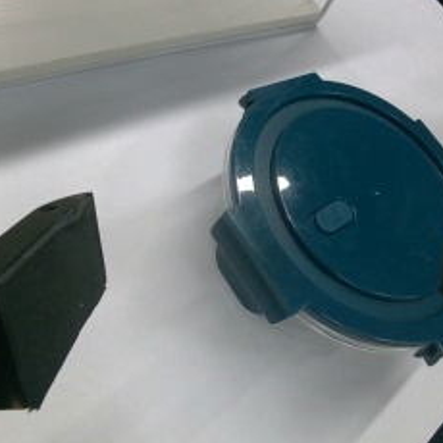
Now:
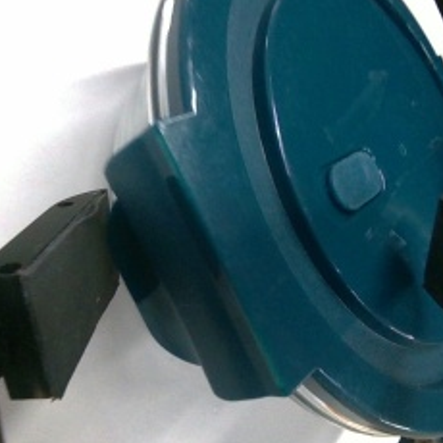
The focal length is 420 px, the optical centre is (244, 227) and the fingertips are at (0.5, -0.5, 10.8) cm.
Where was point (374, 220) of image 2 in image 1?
[347, 235]
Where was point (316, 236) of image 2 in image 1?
[313, 247]
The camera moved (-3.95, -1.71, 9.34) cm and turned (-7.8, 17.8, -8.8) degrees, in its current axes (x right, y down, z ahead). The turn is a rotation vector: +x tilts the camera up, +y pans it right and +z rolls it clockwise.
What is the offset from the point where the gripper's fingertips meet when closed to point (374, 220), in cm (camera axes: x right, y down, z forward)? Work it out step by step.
In image 1: (347, 235)
Lens distortion: small
With the camera's turn undone = (347, 235) rotated by (7.8, -17.8, 8.8) degrees = (217, 183)
Parallax in x = 217 - 374 = -157 px
Pixels from centre = 217 - 244 = -27 px
Depth = (focal length * move right - pixels from centre * move ahead) / parallax = (420 * (-3.95) - (-27) * 9.34) / (-157) = (-1659 - (-252.18)) / (-157) = -1406.82 / (-157) = 9.0 cm
Right of the camera = (x - centre x) * depth / focal length = (374 - 244) * 9.0 / 420 = 2.8 cm
Down from the camera = (y - centre y) * depth / focal length = (220 - 227) * 9.0 / 420 = -0.1 cm
Offset = (right, down, depth) - fingertips = (2.8, -0.1, 9.0) - (0.5, -0.5, 10.8) = (2.3, 0.4, -1.8) cm
Would closing now pinch that exact spot? maybe
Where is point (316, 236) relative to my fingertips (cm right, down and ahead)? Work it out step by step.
In image 1: (313, 247)
Lens distortion: small
With the camera's turn undone = (313, 247) rotated by (7.8, -17.8, 8.8) degrees = (182, 190)
Parallax in x = 182 - 316 = -134 px
Pixels from centre = 182 - 244 = -62 px
Depth = (focal length * move right - pixels from centre * move ahead) / parallax = (420 * (-3.95) - (-62) * 9.34) / (-134) = (-1659 - (-579.08)) / (-134) = -1079.92 / (-134) = 8.1 cm
Right of the camera = (x - centre x) * depth / focal length = (316 - 244) * 8.1 / 420 = 1.4 cm
Down from the camera = (y - centre y) * depth / focal length = (236 - 227) * 8.1 / 420 = 0.2 cm
Offset = (right, down, depth) - fingertips = (1.4, 0.2, 8.1) - (0.5, -0.5, 10.8) = (0.9, 0.7, -2.7) cm
Would closing now pinch that exact spot? maybe
